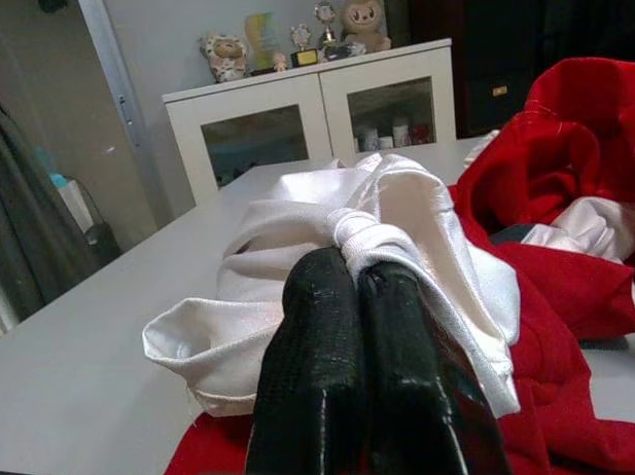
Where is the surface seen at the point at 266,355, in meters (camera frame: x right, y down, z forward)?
(-0.009, 0.020, 0.071)

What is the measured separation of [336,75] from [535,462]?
1.01 metres

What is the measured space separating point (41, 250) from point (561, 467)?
51.73 inches

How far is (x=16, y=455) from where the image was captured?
0.736 feet

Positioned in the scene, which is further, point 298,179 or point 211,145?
point 211,145

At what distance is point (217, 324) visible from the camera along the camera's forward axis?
0.14 meters

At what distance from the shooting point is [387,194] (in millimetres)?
118

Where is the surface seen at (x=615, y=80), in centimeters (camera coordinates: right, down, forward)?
(17.8, -9.3, 24.5)

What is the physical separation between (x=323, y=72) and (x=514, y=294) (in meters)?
0.98

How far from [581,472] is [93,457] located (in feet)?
0.73

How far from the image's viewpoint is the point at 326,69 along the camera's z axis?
1.03m

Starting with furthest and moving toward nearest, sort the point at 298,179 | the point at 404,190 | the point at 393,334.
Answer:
the point at 298,179, the point at 404,190, the point at 393,334

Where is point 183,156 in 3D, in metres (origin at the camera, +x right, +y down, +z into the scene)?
(-0.319, -0.192, 0.991)

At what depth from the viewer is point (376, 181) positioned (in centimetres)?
11.8

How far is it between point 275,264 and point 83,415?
18.7 cm

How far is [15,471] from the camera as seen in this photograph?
21.4cm

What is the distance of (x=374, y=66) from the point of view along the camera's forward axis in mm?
1061

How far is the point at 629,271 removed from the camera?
0.21m

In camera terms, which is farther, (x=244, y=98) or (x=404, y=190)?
(x=244, y=98)

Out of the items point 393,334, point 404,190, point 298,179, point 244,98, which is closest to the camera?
point 393,334

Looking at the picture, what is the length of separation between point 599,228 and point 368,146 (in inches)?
38.71

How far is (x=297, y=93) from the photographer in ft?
3.35
